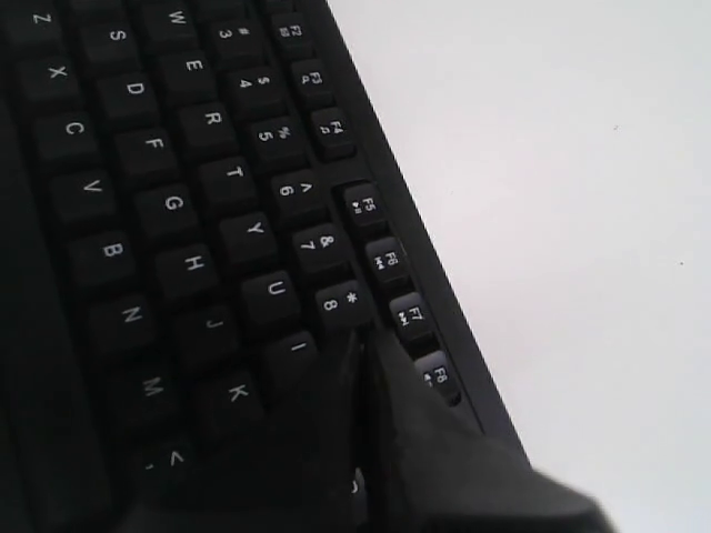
Input: Estimate depth: the point at x=260, y=302. [cm]
Output: 15.5 centimeters, roughly.
Input: Camera-to-point at x=417, y=161 range? [cm]
Output: The depth is 21.7 centimeters.
Input: Using depth, how far is the point at x=139, y=127 from the point at x=474, y=219? [cm]
Output: The distance is about 12.6 centimeters.
